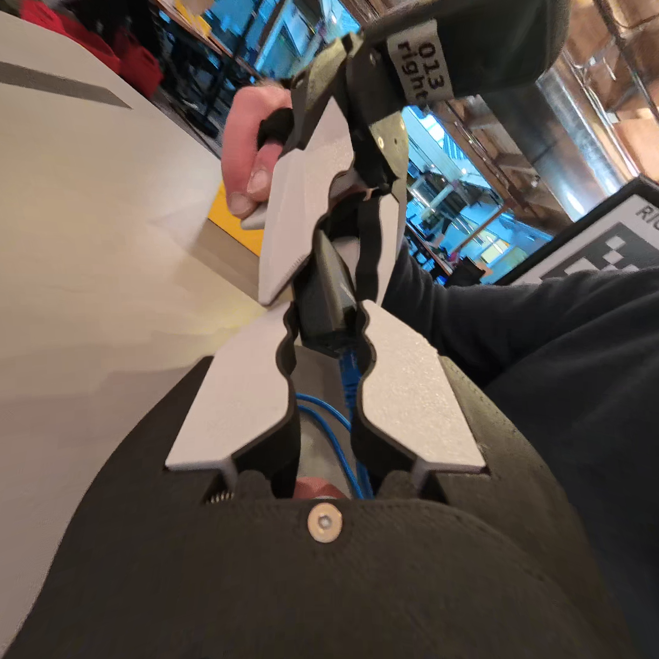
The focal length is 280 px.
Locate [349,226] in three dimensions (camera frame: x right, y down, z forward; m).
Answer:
(0.013, -0.068, 0.187)

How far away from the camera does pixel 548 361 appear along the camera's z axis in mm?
309

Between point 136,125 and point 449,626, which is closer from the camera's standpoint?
point 449,626

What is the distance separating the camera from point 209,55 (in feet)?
10.802

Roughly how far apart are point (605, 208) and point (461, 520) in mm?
754

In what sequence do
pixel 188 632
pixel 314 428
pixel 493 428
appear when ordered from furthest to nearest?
pixel 314 428 → pixel 493 428 → pixel 188 632

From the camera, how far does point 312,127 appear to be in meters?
0.119

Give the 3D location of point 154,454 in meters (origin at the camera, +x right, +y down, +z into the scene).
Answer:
(-0.040, 0.028, 0.064)

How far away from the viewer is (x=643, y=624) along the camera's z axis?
17.5 centimetres

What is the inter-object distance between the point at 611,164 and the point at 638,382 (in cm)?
449.7

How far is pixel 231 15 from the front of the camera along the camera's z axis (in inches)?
162.07

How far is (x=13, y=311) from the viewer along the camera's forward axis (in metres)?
0.190

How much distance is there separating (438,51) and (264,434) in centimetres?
19.7

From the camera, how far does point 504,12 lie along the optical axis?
0.389 ft

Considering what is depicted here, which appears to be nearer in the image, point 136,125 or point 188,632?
point 188,632

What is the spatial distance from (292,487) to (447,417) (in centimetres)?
21.4

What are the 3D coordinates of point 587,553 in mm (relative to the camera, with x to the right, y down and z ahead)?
(44, 39, 50)

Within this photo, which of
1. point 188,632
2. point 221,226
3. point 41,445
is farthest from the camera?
point 221,226

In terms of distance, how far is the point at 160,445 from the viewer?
0.065 meters

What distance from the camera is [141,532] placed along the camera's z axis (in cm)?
5.1

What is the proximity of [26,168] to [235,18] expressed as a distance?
19.660ft

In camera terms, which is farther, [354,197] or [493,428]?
[354,197]

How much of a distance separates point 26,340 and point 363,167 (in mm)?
246
